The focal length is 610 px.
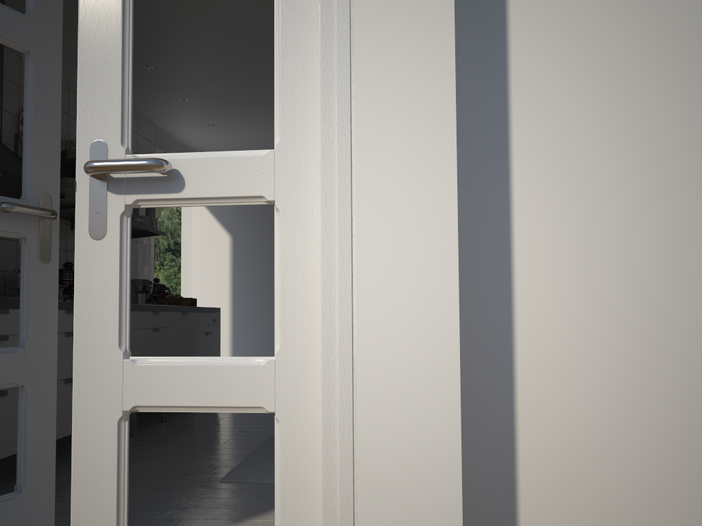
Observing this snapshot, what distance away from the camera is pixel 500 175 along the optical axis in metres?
1.38

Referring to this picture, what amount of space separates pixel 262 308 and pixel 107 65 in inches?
208

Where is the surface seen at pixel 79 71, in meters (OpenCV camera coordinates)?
(-0.59, -0.47, 1.33)

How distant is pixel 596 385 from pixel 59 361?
2.62 m

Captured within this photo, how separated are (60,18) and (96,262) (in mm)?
1099

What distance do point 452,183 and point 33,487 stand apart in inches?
60.5

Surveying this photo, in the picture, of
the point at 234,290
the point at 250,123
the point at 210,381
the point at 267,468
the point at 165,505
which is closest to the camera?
the point at 210,381

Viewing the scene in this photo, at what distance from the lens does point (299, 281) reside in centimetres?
126

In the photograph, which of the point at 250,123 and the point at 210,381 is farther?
the point at 250,123

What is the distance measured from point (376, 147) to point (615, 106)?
0.58 meters

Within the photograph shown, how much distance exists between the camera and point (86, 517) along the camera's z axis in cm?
128

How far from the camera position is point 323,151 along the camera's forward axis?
121 centimetres

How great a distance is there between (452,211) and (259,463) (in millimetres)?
2274

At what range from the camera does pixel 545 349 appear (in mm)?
1352

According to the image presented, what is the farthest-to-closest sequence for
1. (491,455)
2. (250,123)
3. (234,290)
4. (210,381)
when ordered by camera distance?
1. (234,290)
2. (250,123)
3. (491,455)
4. (210,381)

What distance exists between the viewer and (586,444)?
1.33 m

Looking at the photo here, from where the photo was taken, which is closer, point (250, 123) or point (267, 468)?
point (267, 468)

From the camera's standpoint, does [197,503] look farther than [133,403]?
Yes

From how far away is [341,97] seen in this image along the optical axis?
1212 mm

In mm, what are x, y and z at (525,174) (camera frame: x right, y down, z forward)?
(395, -255, 1374)

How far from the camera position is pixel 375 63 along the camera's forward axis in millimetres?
1209

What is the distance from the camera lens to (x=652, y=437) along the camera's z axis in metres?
1.32

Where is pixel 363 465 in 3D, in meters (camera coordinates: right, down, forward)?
(0.02, 0.35, 1.17)
